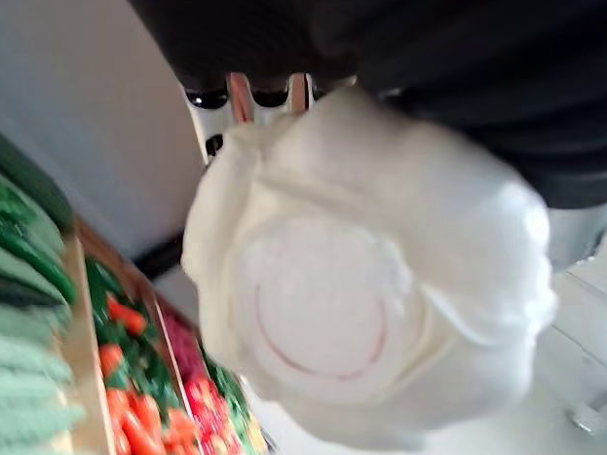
depth to the spot at pixel (529, 92) (centimeters) ... 4.3
depth to the spot at pixel (246, 232) (centimeters) ... 6.6
depth to the spot at pixel (284, 270) (centimeters) ... 6.1
depth to the spot at pixel (197, 243) (centimeters) ... 7.5
depth to the spot at pixel (294, 56) (centimeters) ... 7.0
